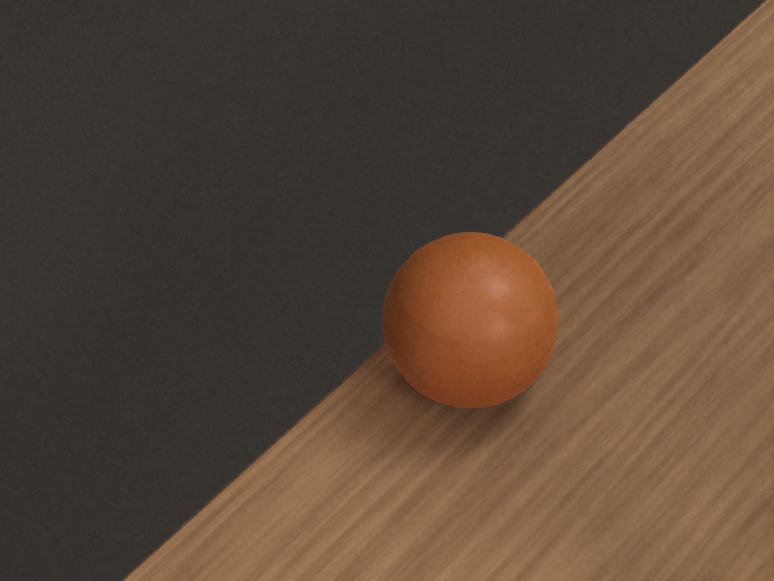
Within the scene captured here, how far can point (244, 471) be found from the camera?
0.700 meters

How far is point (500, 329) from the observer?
2.229 feet

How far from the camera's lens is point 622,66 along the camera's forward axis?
1305 millimetres

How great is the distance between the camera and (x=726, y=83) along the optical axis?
0.867 meters

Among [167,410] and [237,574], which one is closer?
[237,574]

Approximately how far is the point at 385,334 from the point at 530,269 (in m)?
0.060

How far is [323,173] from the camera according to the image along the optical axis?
1.037 metres

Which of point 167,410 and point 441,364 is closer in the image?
point 441,364

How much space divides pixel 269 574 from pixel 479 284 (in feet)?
0.423

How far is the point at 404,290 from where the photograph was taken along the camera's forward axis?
0.693 metres

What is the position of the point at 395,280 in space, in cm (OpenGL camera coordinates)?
(0.3, 0.4, -70.4)

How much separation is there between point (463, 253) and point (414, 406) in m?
0.070

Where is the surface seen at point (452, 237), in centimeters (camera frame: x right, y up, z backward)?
(2.5, 2.0, -70.1)

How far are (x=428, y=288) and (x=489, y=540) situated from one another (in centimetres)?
9.4

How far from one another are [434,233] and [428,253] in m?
0.492

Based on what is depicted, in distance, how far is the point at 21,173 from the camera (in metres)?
0.822

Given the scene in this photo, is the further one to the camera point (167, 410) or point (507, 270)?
point (167, 410)

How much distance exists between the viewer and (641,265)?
78.2 centimetres

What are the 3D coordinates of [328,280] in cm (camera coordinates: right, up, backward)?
(-3.4, 0.6, -110.1)

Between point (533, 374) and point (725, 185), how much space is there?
17.1cm

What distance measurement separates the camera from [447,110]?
1121 mm
